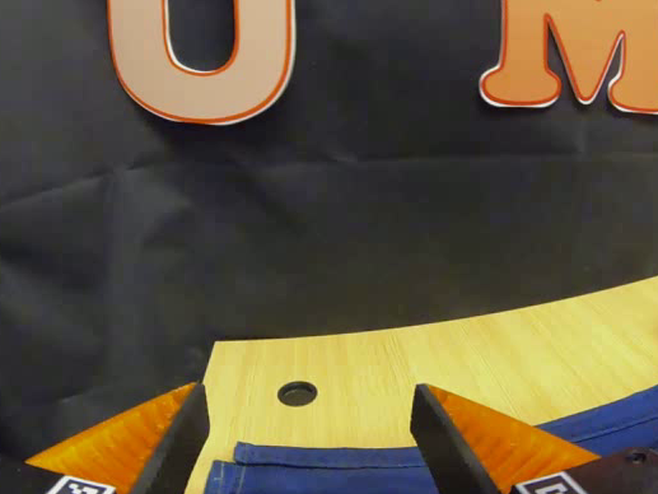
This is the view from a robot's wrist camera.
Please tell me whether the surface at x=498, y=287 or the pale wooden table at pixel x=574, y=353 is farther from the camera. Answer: The surface at x=498, y=287.
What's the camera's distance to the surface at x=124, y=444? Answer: 9.8 cm.
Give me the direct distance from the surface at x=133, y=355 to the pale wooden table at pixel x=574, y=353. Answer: 71.6 cm.
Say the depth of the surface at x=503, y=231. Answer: 57.8 cm.
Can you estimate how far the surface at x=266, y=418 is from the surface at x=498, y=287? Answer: 43.5 cm.
